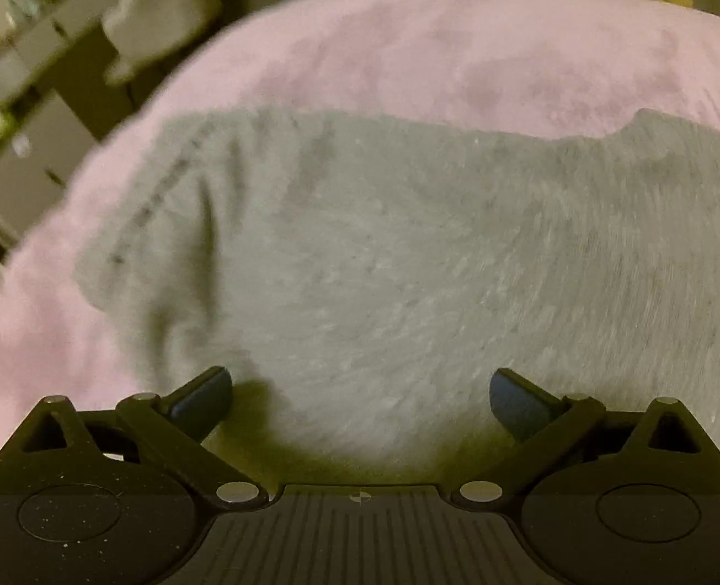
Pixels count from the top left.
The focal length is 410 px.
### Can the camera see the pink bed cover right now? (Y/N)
Y

